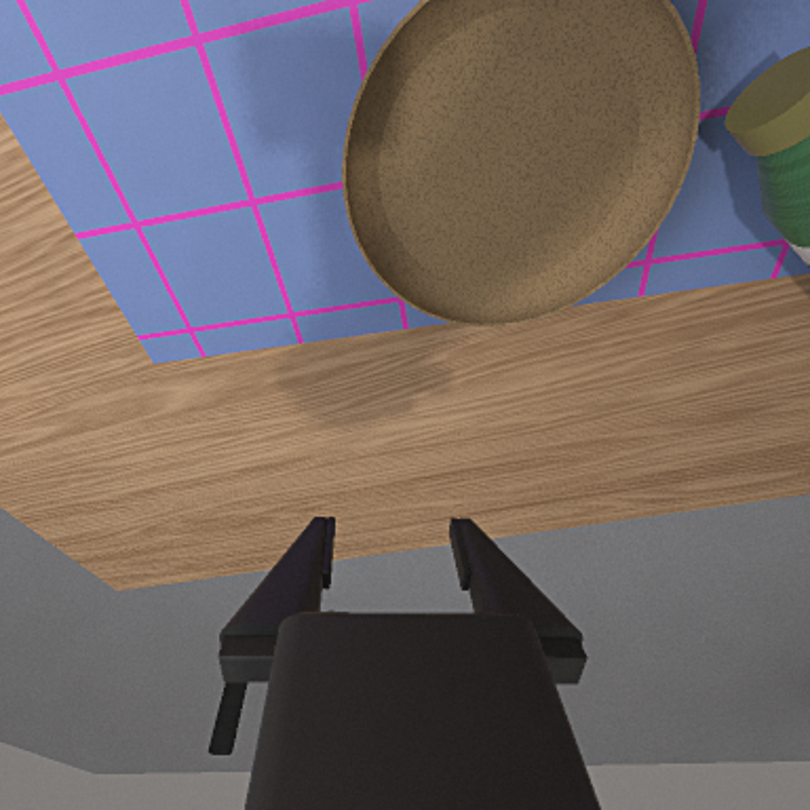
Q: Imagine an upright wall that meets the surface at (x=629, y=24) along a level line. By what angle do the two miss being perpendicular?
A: 33 degrees
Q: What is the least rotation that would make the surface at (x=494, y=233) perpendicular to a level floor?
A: 90 degrees
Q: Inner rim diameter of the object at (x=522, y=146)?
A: 13.1 cm
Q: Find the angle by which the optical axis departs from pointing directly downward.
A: 41 degrees
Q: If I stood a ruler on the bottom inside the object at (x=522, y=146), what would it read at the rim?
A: 1.5 cm
